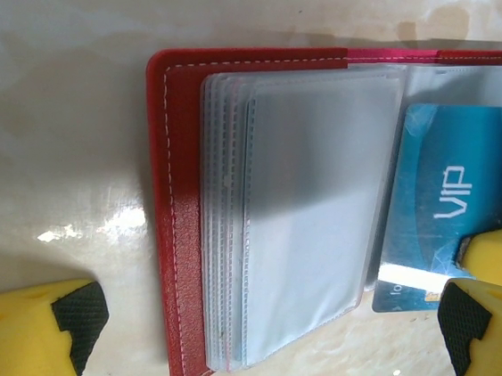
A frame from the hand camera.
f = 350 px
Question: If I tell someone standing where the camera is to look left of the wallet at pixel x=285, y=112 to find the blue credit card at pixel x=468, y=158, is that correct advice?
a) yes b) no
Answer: b

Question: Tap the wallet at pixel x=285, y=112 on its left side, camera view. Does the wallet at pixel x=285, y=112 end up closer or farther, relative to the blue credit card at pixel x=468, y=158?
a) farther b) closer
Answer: b

